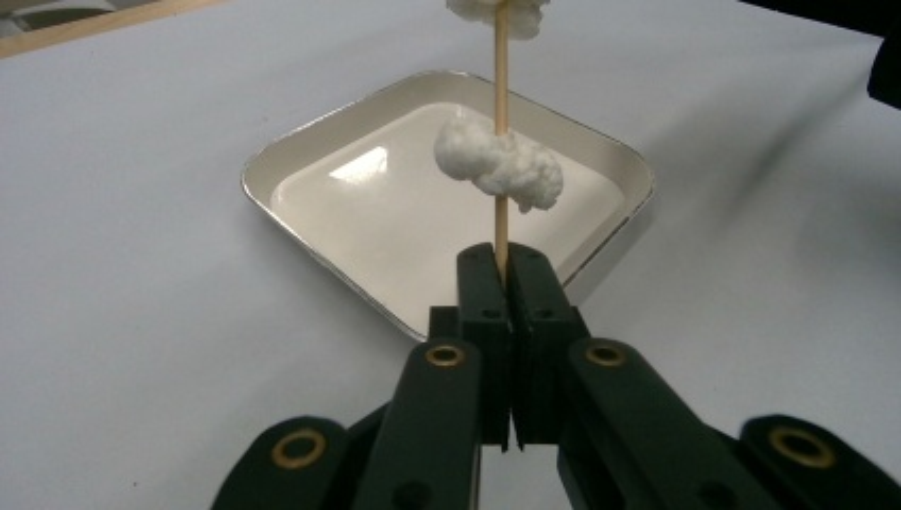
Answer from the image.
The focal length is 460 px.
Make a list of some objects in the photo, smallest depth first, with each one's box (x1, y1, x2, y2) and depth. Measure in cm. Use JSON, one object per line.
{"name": "white cotton ball", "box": [434, 119, 563, 212], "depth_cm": 12.1}
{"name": "white metal tray", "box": [242, 72, 652, 340], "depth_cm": 22.6}

